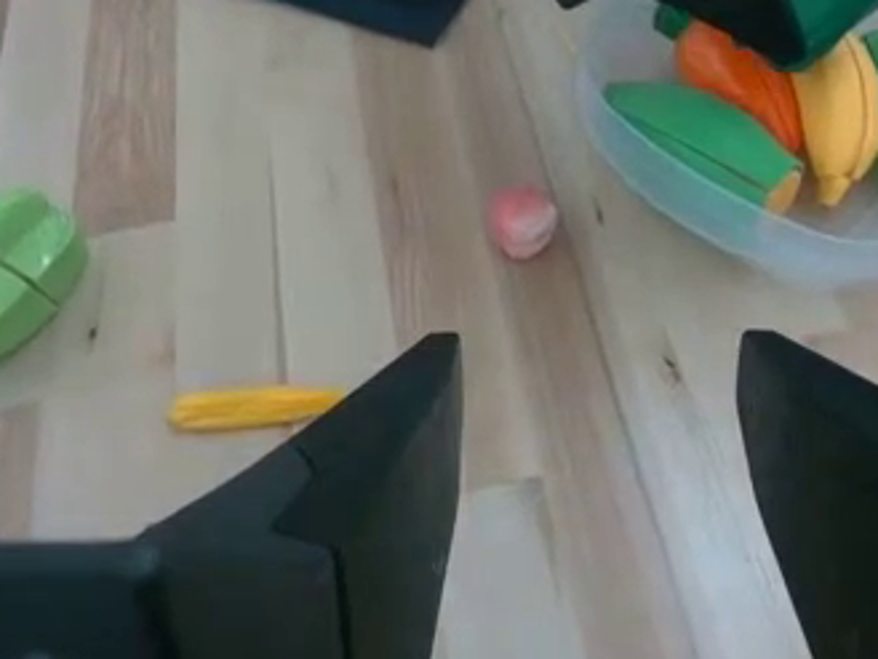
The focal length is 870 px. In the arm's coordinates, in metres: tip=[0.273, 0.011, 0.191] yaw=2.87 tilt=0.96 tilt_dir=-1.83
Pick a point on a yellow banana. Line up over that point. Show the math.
Yellow banana: at (841, 94)
Where the gripper would land: (569, 636)
Offset right in the image ≈ 0.116 m
Offset up in the image ≈ 0.194 m
Image right, in the arm's axes = (cos(yaw), sin(yaw)) = (cos(2.87), sin(2.87)) = (-0.963, 0.268)
Image up, in the arm's axes = (-sin(yaw), cos(yaw)) = (-0.268, -0.963)
Move = offset right × image right + offset up × image up = 0.116 × (-0.963, 0.268) + 0.194 × (-0.268, -0.963) = (-0.164, -0.156) m
Target = tip + move = (0.273, 0.011) + (-0.164, -0.156) = (0.109, -0.145) m
Distance to move = √((-0.164)² + (-0.156)²) = 0.226 m
Already lined up (within 0.02 m)? 0.226 ≥ 0.02, so no
